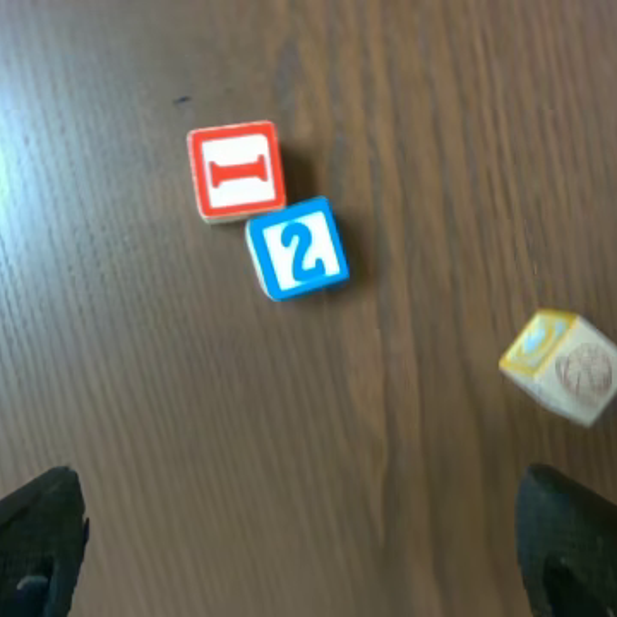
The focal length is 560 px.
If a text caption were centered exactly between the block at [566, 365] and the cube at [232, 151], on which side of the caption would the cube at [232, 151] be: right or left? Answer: left
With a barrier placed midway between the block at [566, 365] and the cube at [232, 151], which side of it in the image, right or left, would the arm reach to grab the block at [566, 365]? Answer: right
